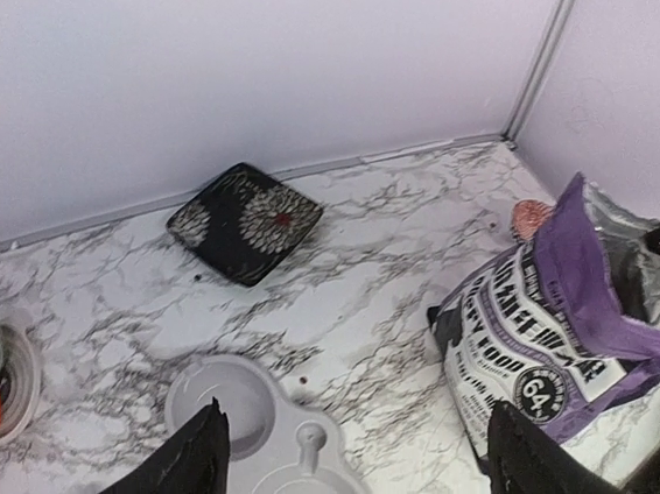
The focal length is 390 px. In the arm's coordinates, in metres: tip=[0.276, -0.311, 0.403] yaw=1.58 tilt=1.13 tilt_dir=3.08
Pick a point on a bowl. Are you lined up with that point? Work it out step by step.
Bowl: pixel (241, 417)
Going straight down, the gripper lands at: (313, 481)
Gap right in the picture ≈ -0.090 m
Gap up in the picture ≈ 0.076 m
Picture right, in the arm's axes = (cos(yaw), sin(yaw)) = (cos(1.58), sin(1.58)) = (-0.009, 1.000)
Picture up, in the arm's axes = (-sin(yaw), cos(yaw)) = (-1.000, -0.009)
Move = gap right × picture right + gap up × picture up = -0.090 × (-0.009, 1.000) + 0.076 × (-1.000, -0.009) = (-0.075, -0.091) m
Target = tip + move = (0.276, -0.311) + (-0.075, -0.091) = (0.201, -0.402) m
Distance to move = √((-0.075)² + (-0.091)²) = 0.118 m
Lined up (within 0.02 m)? 0.118 ≥ 0.02, so no
